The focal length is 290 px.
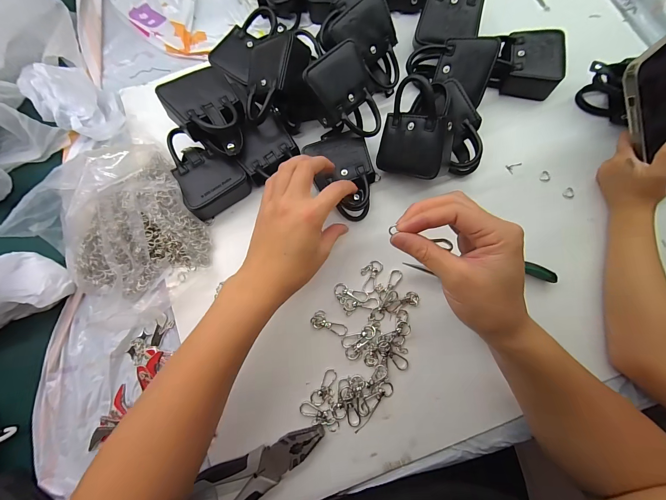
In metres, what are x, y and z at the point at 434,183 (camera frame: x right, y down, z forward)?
(0.128, -0.084, 0.366)

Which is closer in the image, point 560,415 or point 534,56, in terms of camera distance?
point 560,415

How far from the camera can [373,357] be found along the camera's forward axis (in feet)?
1.043

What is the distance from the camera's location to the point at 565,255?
331 millimetres

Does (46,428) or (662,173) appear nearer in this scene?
(662,173)

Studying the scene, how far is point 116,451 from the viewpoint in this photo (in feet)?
0.684

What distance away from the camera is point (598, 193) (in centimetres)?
33.7

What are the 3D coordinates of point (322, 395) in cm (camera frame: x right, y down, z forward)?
(-1.2, 15.6, 31.2)

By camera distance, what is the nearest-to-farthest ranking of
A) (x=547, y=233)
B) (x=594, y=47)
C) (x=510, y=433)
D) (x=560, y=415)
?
(x=560, y=415) → (x=510, y=433) → (x=547, y=233) → (x=594, y=47)

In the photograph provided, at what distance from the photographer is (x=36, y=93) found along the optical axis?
0.362 m

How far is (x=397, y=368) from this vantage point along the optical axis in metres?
0.315

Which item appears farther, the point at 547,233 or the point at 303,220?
the point at 547,233

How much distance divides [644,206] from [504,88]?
0.674 ft

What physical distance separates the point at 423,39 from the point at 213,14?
31.4 centimetres

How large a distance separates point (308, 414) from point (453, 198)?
26.0 centimetres

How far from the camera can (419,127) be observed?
301 mm

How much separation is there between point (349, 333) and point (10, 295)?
357mm

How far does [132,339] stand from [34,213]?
18.5cm

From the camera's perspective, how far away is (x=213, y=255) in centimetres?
35.1

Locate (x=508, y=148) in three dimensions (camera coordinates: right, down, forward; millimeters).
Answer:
(220, -127, 364)

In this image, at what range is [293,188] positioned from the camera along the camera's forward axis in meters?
0.273

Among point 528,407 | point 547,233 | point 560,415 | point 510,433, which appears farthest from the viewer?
point 547,233

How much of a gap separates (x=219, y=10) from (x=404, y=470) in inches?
25.52
